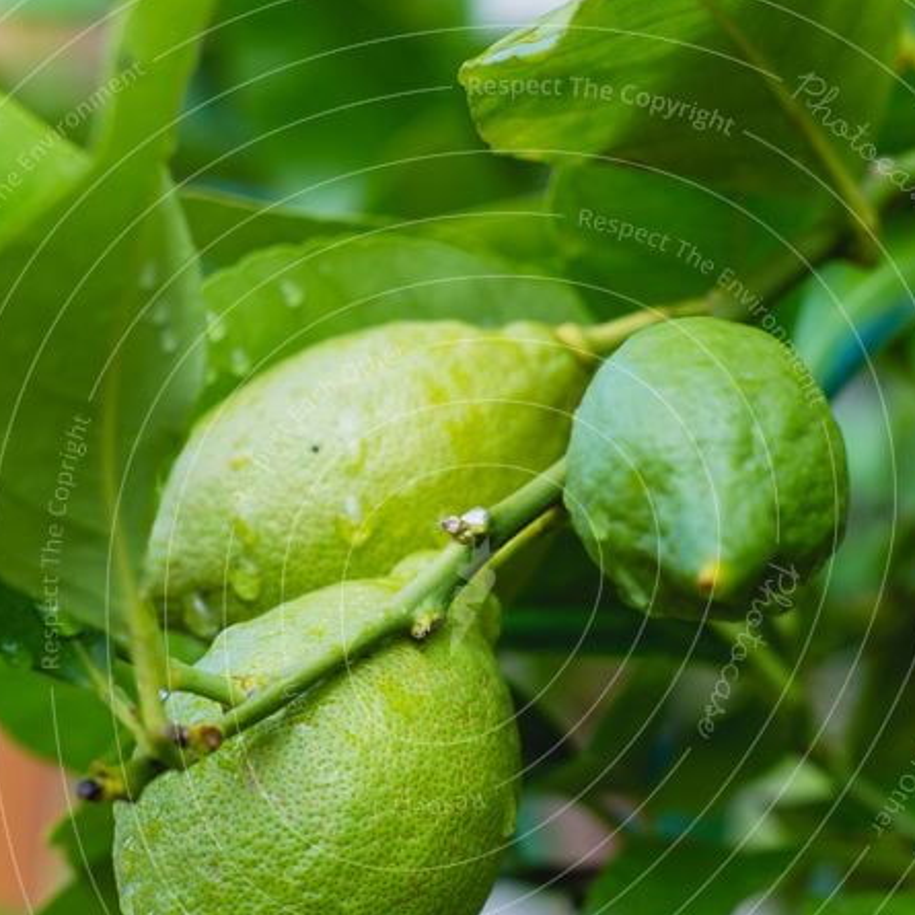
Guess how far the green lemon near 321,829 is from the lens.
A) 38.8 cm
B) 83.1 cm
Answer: A) 38.8 cm
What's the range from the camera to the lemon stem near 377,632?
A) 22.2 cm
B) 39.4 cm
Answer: B) 39.4 cm
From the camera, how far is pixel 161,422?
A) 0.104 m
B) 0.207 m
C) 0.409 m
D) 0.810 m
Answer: C) 0.409 m
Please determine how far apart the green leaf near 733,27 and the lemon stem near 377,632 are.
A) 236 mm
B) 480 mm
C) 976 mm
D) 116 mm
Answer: D) 116 mm
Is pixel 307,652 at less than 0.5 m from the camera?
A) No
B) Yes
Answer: B) Yes
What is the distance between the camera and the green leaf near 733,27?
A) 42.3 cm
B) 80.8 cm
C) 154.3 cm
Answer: A) 42.3 cm
